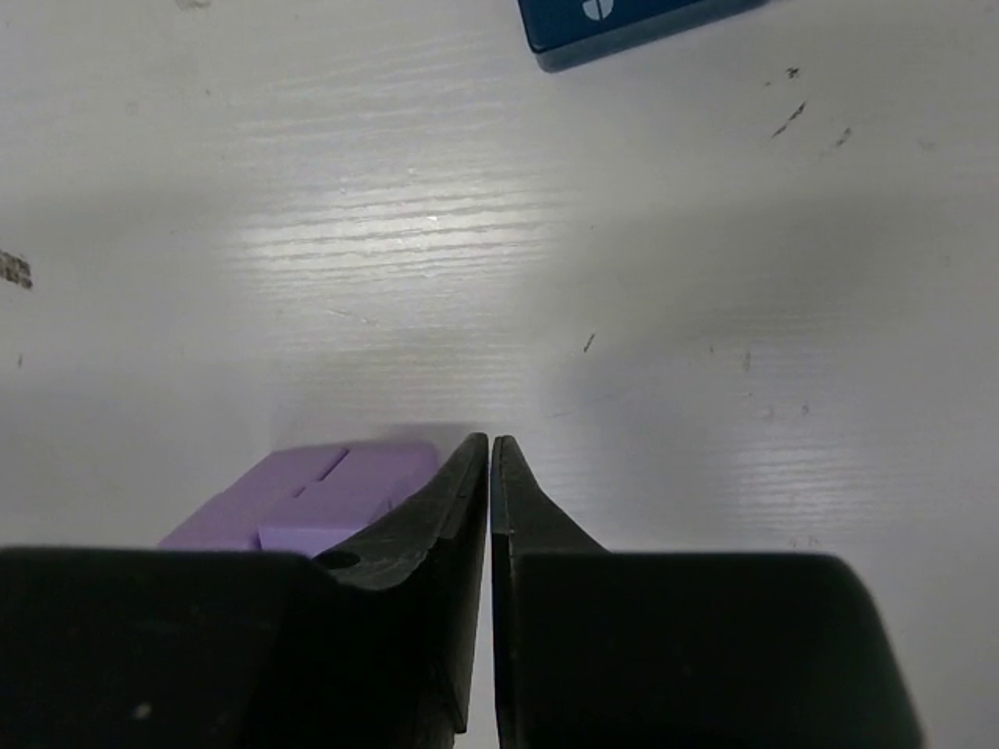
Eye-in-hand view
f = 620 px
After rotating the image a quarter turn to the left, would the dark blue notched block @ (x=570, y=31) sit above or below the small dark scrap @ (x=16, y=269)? Above
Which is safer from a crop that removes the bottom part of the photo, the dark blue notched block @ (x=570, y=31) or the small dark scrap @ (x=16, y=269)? The dark blue notched block
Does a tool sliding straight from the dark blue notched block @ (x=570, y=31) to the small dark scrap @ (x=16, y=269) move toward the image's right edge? No
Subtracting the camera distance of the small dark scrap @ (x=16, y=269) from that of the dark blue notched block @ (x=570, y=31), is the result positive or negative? Negative
